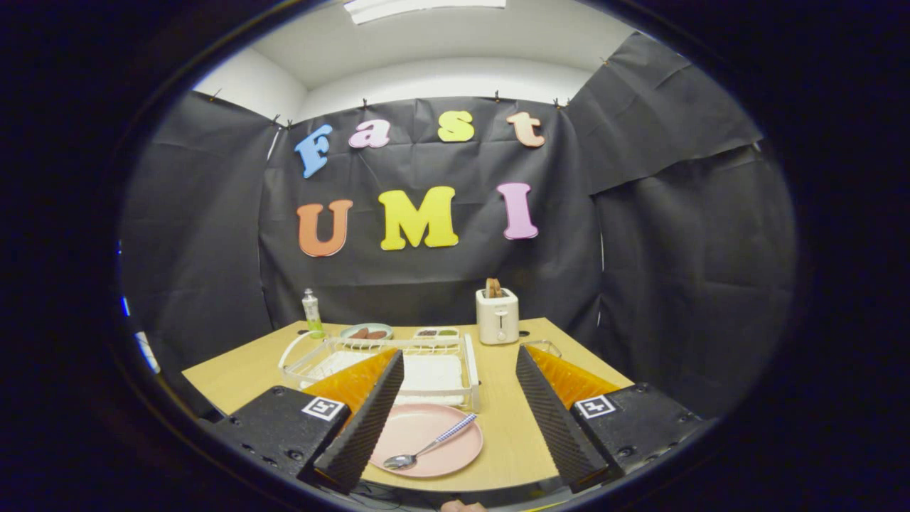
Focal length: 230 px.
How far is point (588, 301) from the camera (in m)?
0.99
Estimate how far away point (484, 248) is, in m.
0.99
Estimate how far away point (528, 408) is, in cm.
32.5
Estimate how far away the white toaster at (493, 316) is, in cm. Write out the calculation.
Physical size: about 12.5 cm
Endpoints: (476, 317), (517, 315)
Apparent size = sqrt((517 - 476)^2 + (317 - 315)^2) = 41 px
Depth = focal length * physical size / apparent size = 230 * 12.5 / 41 = 70.1 cm
